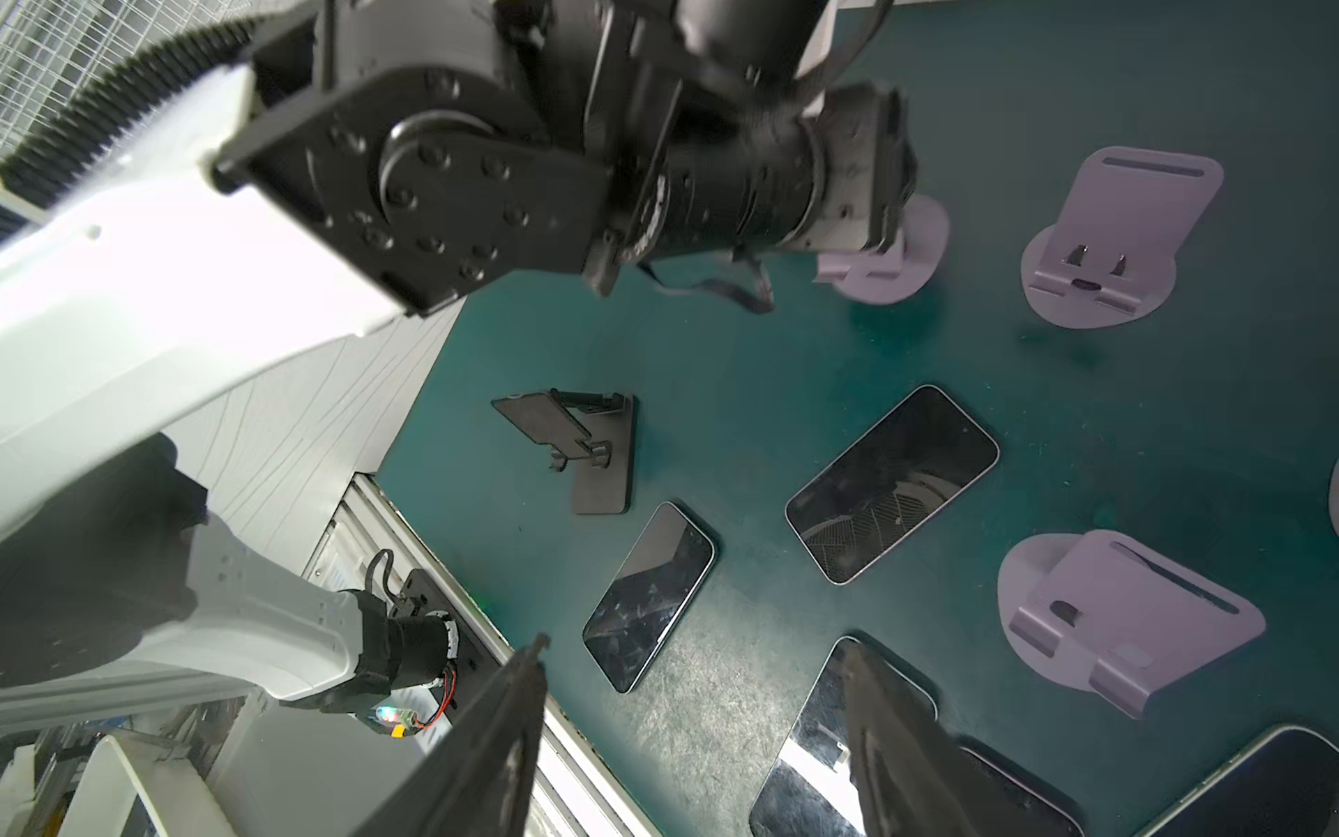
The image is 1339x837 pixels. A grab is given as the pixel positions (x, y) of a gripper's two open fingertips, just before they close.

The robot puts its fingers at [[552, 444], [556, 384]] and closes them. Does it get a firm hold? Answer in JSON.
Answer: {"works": true}

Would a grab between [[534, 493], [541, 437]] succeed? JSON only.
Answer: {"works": false, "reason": "finger_hits_object"}

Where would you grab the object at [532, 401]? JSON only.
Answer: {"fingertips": [[509, 426], [580, 409]]}

